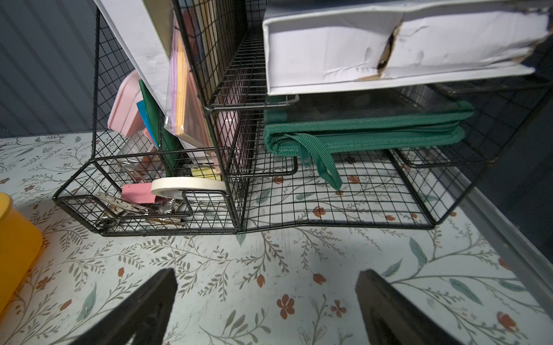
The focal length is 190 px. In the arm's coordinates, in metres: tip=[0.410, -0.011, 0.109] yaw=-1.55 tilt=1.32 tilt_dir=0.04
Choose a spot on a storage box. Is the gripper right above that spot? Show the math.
Storage box: at (392, 43)
Spot straight below the gripper: (279, 333)
Gap right in the image ≈ 0.083 m
Gap up in the image ≈ 0.102 m
Image right, in the arm's axes = (cos(yaw), sin(yaw)) = (cos(-1.55), sin(-1.55)) = (0.021, -1.000)
Image up, in the arm's axes = (-sin(yaw), cos(yaw)) = (1.000, 0.021)
Move = gap right × image right + gap up × image up = 0.083 × (0.021, -1.000) + 0.102 × (1.000, 0.021) = (0.104, -0.081) m
New position = tip + move = (0.410, -0.011) + (0.104, -0.081) = (0.514, -0.092) m
Length of the move = √(0.104² + (-0.081)²) = 0.132 m
Lined up (within 0.02 m)? 0.132 ≥ 0.02, so no
